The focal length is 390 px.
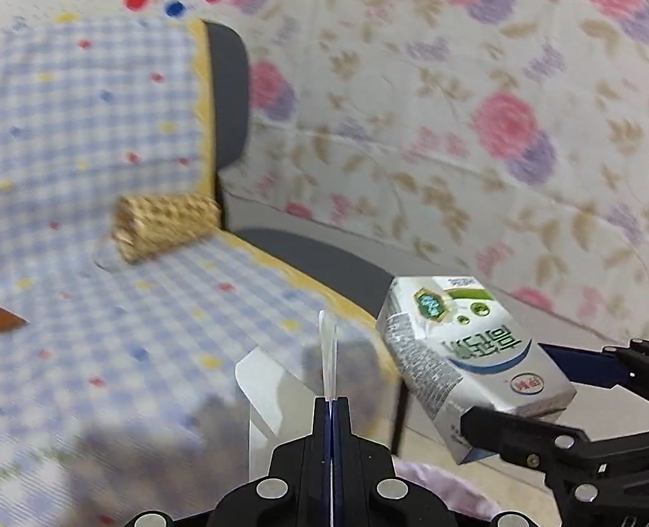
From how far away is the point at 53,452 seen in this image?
0.184 metres

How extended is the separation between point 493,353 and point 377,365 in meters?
0.182

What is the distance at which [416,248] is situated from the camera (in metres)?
0.705

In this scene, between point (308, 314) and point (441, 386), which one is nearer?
point (441, 386)

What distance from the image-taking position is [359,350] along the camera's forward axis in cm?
34.7

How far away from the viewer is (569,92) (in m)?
0.476

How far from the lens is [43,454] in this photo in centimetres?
18.0

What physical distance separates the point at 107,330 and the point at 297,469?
0.307 metres

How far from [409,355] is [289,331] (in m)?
0.186

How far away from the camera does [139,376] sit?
0.270 meters

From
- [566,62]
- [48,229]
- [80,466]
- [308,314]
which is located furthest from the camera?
[566,62]

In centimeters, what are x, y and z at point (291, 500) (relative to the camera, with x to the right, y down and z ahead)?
(-0.7, 4.9, 6.9)

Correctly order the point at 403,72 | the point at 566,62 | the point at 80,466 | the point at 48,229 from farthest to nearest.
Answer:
1. the point at 403,72
2. the point at 566,62
3. the point at 48,229
4. the point at 80,466

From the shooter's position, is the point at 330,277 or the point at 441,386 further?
the point at 330,277

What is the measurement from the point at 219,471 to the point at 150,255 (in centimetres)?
33.3

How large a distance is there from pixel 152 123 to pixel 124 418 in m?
0.414

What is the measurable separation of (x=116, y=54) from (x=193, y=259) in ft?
1.053

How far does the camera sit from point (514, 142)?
1.810 feet

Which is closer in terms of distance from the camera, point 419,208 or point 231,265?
point 231,265

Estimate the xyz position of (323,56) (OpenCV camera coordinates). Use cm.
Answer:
(-0.2, -40.7, 68.5)

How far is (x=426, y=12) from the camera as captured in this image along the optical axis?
557mm

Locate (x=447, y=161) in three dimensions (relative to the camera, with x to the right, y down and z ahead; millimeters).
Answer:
(206, -178, 625)

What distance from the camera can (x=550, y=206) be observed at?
54.8 cm
